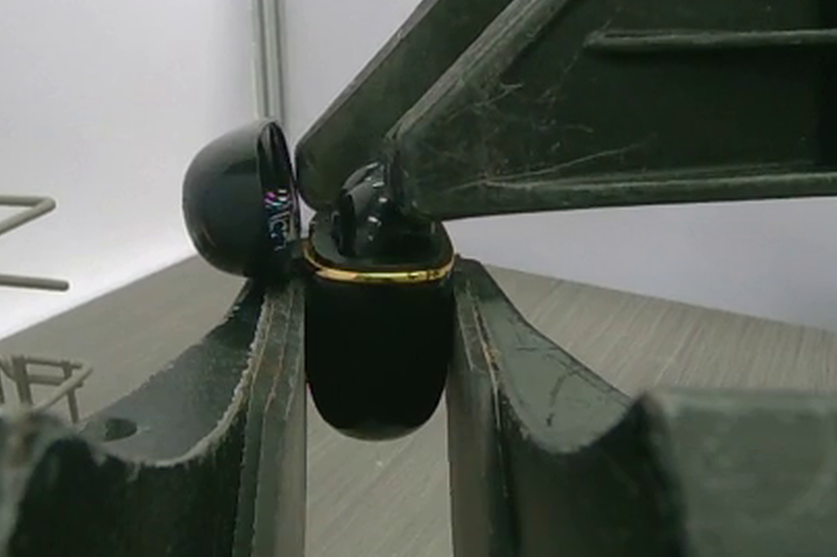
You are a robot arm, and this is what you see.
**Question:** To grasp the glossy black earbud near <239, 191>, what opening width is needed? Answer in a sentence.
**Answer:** In reality, the glossy black earbud near <239, 191> is 1.6 cm wide.

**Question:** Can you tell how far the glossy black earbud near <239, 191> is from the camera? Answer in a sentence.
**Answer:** The glossy black earbud near <239, 191> has a depth from the camera of 11.1 cm.

